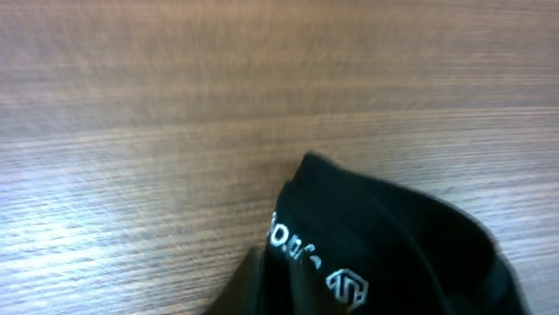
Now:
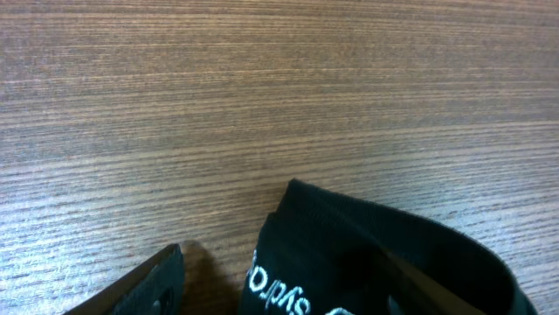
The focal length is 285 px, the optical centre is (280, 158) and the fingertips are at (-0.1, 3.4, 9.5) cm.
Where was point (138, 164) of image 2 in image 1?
[166, 137]
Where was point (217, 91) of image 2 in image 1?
[237, 73]
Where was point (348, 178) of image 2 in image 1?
[354, 154]
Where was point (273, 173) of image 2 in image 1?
[287, 147]
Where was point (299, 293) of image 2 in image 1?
[311, 250]
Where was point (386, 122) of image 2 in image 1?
[393, 103]
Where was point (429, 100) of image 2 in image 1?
[435, 84]
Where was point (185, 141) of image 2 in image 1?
[209, 117]
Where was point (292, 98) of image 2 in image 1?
[305, 81]
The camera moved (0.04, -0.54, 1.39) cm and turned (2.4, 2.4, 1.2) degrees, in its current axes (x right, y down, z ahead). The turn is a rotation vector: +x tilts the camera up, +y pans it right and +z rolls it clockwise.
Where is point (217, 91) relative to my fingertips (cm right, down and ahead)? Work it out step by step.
Match in image 1: (237, 73)
Lens distortion: small
With the camera's turn undone = (237, 73) rotated by (-2.4, -2.4, -1.2) degrees = (224, 86)
Parallax in x = 224 - 217 = 7 px, too small to triangulate
Depth ≈ 12.2 cm
Right of the camera = (x - centre x) × depth / focal length = (217 - 280) × 12.2 / 285 = -2.7 cm
Down from the camera = (y - centre y) × depth / focal length = (91 - 158) × 12.2 / 285 = -2.9 cm
From the fingertips = (right, down, depth) - fingertips = (-2.7, -2.9, 12.2) - (-0.1, 3.4, 9.5) = (-2.6, -6.3, 2.7) cm
Between the fingers? no
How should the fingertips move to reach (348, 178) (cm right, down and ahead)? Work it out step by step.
Match in image 1: (354, 154)
Lens distortion: small
With the camera's turn undone = (354, 154) rotated by (-2.4, -2.4, -1.2) degrees = (341, 165)
Parallax in y = 165 - 178 = -13 px
Pixels from centre = 165 - 158 = 7 px
Depth = (focal length × move down - pixels from centre × move ahead) / parallax = (285 × (-0.54) - 7 × 1.39) / (-13) = (-153.9 - 9.73) / (-13) = -163.63 / (-13) = 12.6 cm
Right of the camera = (x - centre x) × depth / focal length = (348 - 280) × 12.6 / 285 = 3.0 cm
Down from the camera = (y - centre y) × depth / focal length = (178 - 158) × 12.6 / 285 = 0.9 cm
From the fingertips = (right, down, depth) - fingertips = (3.0, 0.9, 12.6) - (-0.1, 3.4, 9.5) = (3.1, -2.5, 3.1) cm
Between the fingers? no
